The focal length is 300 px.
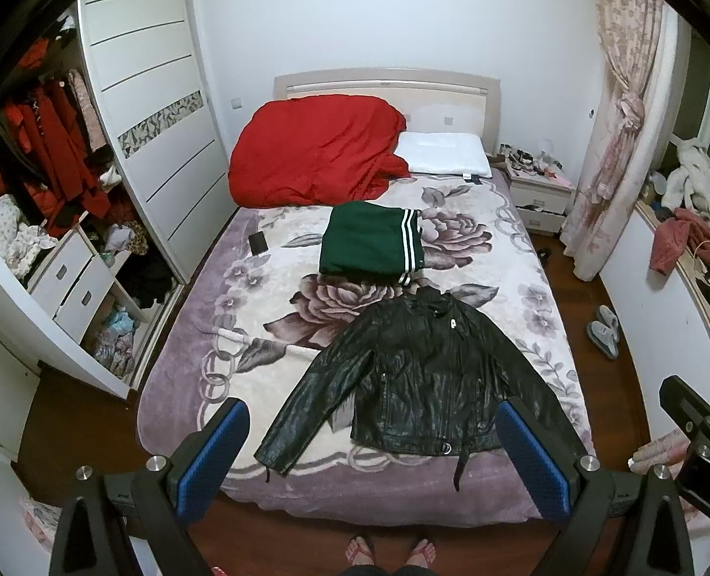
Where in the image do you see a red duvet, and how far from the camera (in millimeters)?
(314, 148), 1556 millimeters

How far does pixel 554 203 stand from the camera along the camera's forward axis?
1.870 meters

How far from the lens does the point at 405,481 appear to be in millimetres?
724

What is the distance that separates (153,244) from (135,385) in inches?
38.05

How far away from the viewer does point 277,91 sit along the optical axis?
1.854 metres

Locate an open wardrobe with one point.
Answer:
[47, 185]

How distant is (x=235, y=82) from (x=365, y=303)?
6.803 feet

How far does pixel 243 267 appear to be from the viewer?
137.4 centimetres

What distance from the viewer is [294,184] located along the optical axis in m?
1.593

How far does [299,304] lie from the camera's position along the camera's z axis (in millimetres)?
1193

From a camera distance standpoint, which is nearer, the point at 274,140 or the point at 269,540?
the point at 269,540

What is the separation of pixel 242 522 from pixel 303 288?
112.1cm

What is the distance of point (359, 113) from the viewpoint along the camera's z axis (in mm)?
1597

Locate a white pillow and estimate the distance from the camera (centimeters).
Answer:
[444,153], 176.5 centimeters

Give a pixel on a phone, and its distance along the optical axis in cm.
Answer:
[258, 243], 147.1 cm

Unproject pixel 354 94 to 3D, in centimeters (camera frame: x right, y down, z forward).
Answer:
(-1.1, -139.1, 181.2)

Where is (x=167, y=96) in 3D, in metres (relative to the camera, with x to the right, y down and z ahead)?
(-1.291, -1.348, 1.438)

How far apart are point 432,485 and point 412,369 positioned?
38.6 centimetres

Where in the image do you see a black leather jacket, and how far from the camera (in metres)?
(420, 378), 0.923 metres

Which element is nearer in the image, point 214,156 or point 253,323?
point 253,323

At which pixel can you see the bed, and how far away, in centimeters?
(251, 331), 112.4 centimeters

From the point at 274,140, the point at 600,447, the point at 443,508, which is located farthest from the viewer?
the point at 274,140

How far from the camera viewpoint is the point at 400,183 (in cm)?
170.5
